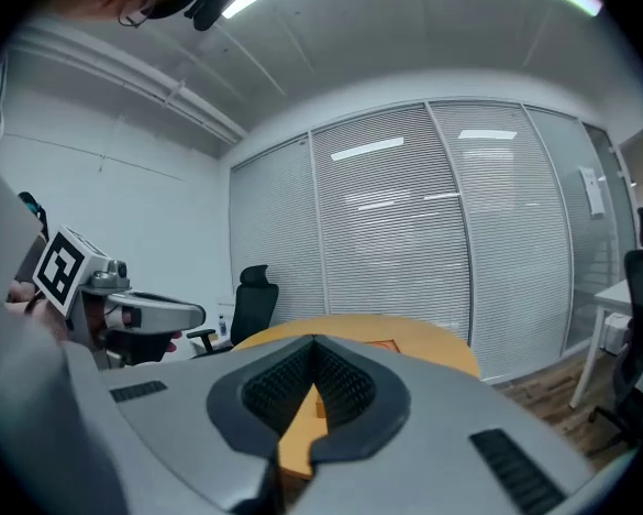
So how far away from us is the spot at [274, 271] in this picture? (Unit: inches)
Approx. 59.3 inches.
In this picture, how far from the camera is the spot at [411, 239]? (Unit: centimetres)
Approx. 109.1 centimetres.
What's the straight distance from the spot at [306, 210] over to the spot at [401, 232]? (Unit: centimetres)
Approx. 79.4 centimetres.
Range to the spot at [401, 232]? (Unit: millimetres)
Approx. 1117 millimetres.
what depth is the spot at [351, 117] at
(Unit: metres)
Approx. 1.218 metres.
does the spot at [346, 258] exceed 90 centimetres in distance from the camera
Yes.
